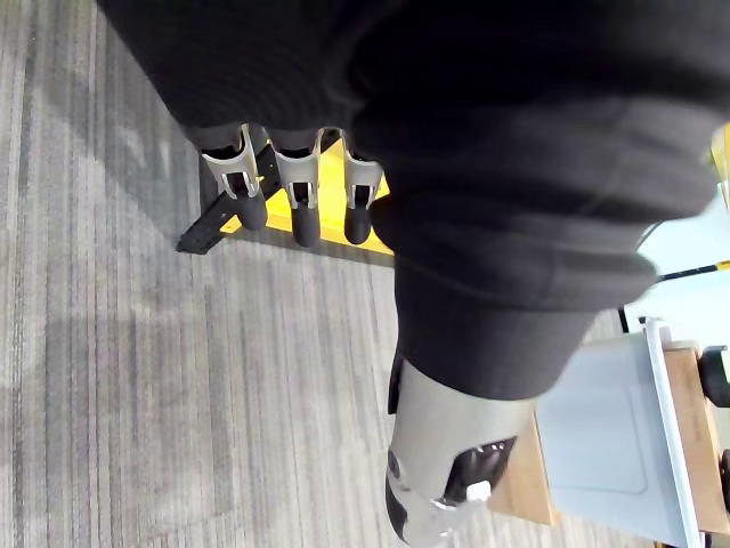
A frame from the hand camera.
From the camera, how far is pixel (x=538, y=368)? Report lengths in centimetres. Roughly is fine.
6
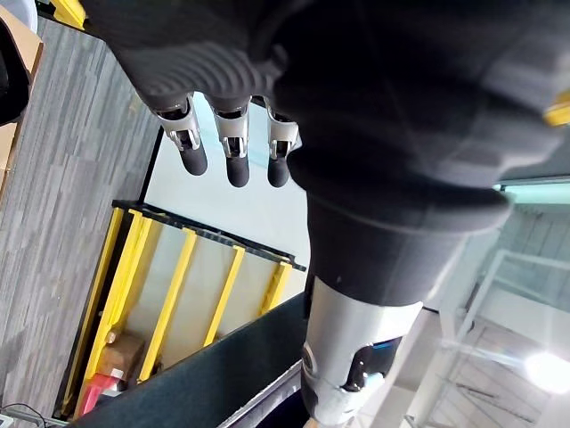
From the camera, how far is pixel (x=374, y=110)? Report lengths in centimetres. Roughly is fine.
5
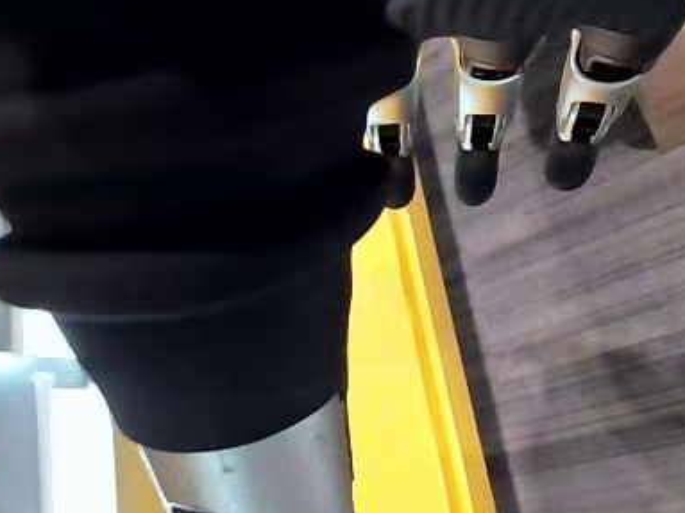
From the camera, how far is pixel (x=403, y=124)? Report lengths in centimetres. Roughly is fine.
15
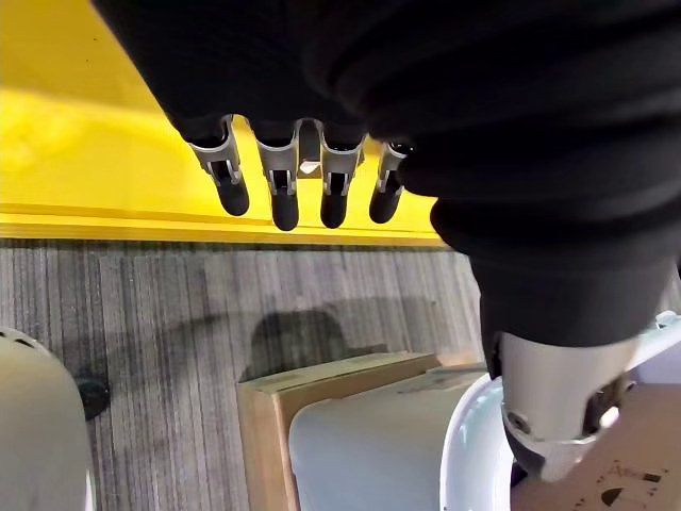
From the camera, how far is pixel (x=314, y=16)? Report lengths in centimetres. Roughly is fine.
5
